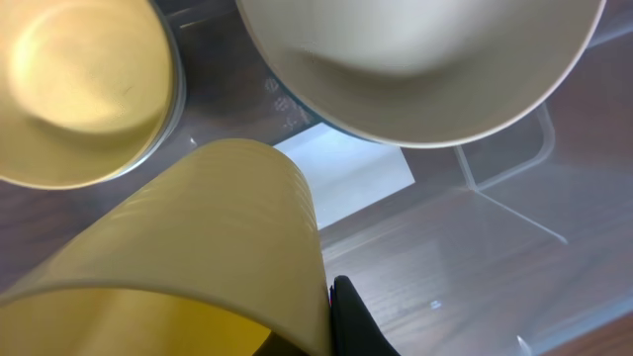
Operator: What's the range from the camera to the spot at 464,218? Give it in mm. Answer in JSON.
Robot: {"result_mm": 257}
Operator: Depth reading at the spot at 544,208? Give it in mm. Answer in JSON.
Robot: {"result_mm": 262}
Operator: What depth would a depth sensor at the camera report for the spot at 482,111? Give it in mm. Answer in JSON.
Robot: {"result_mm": 160}
Operator: Less than 500 millimetres from the camera: is that where the spot at 353,268 is? Answer in JSON.
Robot: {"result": true}
Operator: For my depth test, please say which of the spot at 604,253 and the spot at 473,21 is the farther object. Answer in JSON.
Robot: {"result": "spot at 604,253"}
Operator: I'm checking: the spot at 544,212 further than 700 millimetres from the camera? Answer in JSON.
Robot: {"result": false}
Operator: Distance of the spot at 473,21 relative to the spot at 544,212? Give it in mm. Answer in JSON.
Robot: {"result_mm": 169}
